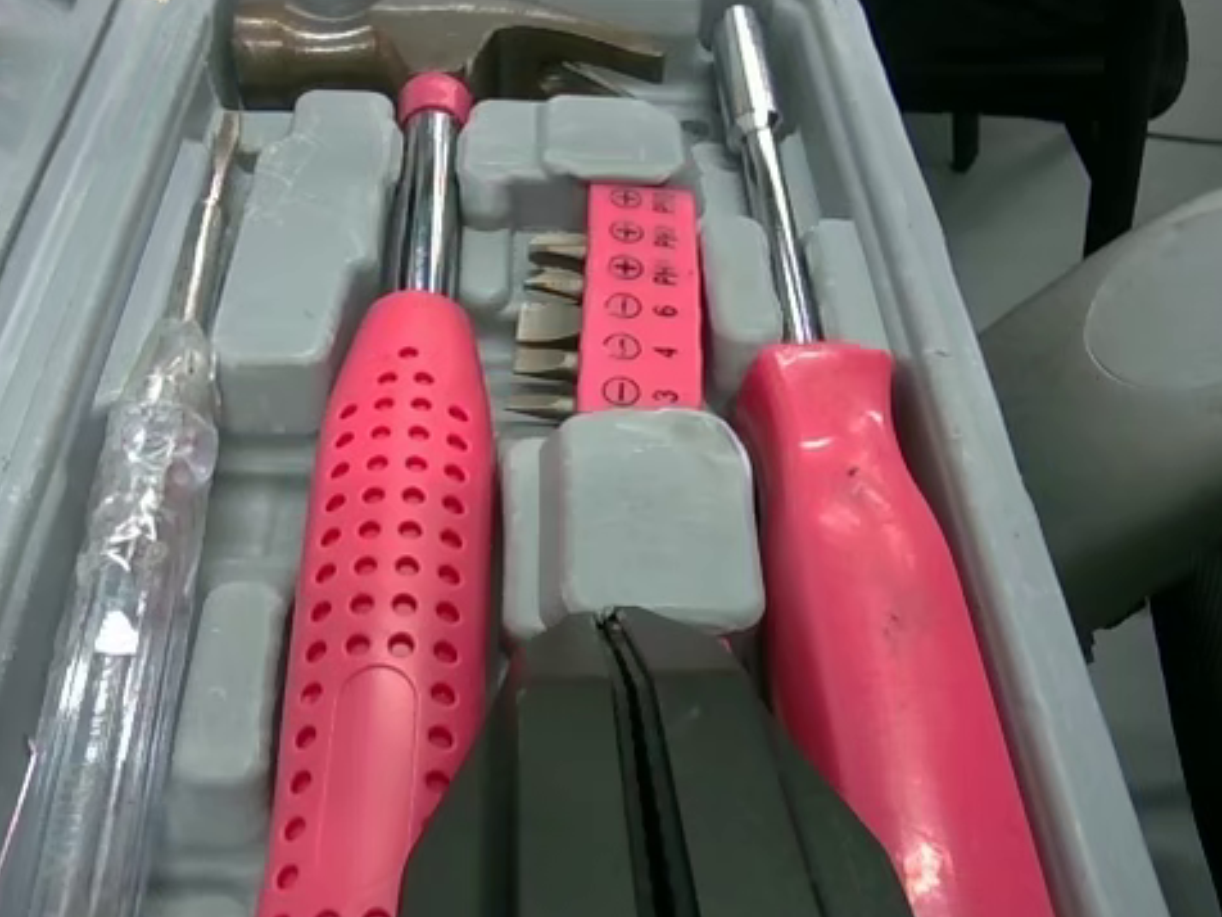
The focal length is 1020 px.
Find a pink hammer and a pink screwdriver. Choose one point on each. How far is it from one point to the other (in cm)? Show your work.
Pink hammer: pixel (381, 584), depth ~ 10.1 cm
Pink screwdriver: pixel (892, 661), depth ~ 9.8 cm
Offset in the image plane ~ 5.0 cm
Depth offset = 10.1 - 9.8 = 0.3 cm
Straight-line distance = sqrt(offset in the image plane**2 + depth offset**2) = sqrt(5.0**2 + 0.3**2) = 5.0 cm
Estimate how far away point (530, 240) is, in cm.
14.5
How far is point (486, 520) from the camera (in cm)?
11.3
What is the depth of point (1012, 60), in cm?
75.5
